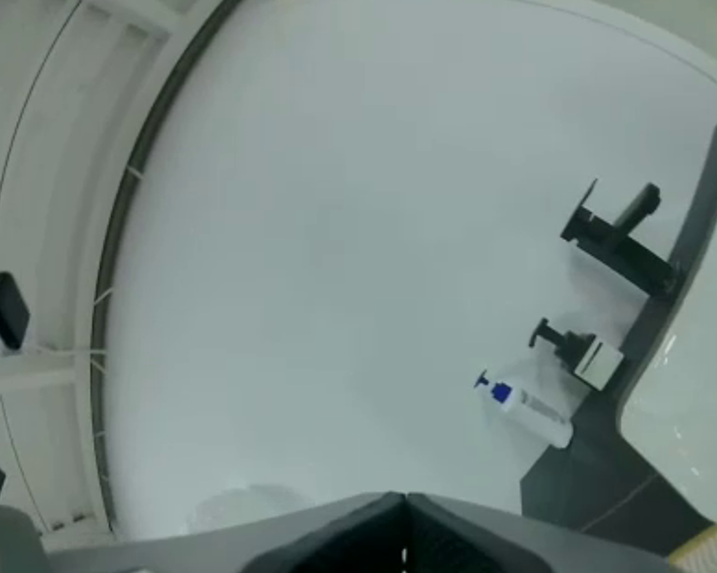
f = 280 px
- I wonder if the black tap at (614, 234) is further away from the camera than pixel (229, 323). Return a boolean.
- false
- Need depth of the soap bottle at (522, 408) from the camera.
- 32 cm
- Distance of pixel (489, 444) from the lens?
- 39 cm
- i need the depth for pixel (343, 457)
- 53 cm
